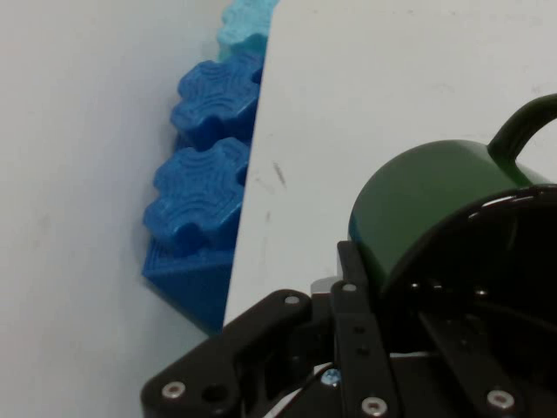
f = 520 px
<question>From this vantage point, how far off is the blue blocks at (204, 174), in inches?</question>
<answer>21 in</answer>
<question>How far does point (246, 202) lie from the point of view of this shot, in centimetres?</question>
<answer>46 cm</answer>
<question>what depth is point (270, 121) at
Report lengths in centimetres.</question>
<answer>51 cm</answer>
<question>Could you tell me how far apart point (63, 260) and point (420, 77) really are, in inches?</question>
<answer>14 in</answer>
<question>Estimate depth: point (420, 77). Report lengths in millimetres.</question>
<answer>469 mm</answer>
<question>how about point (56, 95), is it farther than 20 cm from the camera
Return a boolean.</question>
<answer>true</answer>
